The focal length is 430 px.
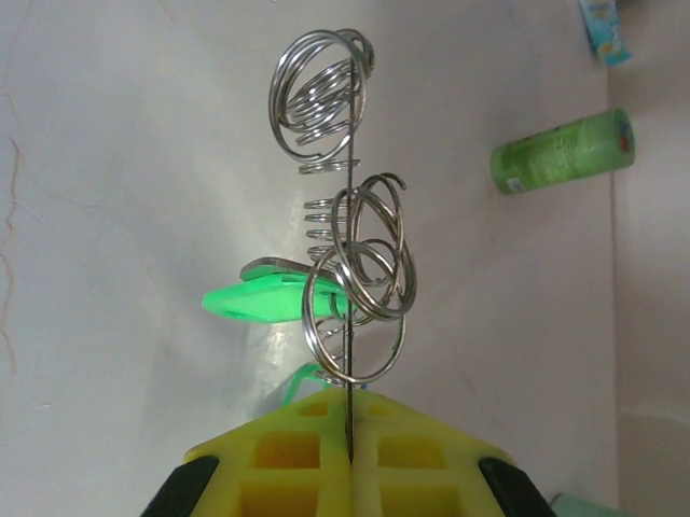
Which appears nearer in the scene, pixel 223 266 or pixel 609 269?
pixel 223 266

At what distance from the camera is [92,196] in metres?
0.19

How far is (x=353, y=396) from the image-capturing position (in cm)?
8.4

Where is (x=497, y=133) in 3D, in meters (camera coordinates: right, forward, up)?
(0.154, 0.420, 0.125)

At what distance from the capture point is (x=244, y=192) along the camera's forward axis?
243 mm

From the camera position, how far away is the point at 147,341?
202 millimetres

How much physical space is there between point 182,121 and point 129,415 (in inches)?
5.89

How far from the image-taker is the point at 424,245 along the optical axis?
334mm

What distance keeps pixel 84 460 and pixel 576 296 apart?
0.49m

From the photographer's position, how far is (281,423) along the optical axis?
0.07 metres

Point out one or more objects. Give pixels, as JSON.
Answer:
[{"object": "green-headed key", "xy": [259, 297]}]

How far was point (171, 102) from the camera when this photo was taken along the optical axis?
0.728 feet

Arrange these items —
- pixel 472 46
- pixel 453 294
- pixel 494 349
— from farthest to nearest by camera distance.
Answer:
1. pixel 472 46
2. pixel 494 349
3. pixel 453 294

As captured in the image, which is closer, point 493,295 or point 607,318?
point 493,295

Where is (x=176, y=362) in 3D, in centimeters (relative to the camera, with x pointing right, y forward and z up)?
(-8.3, 21.0, -5.2)

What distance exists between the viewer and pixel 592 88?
0.59 m

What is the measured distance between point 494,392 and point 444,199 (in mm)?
175

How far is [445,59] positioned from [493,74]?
0.08 metres
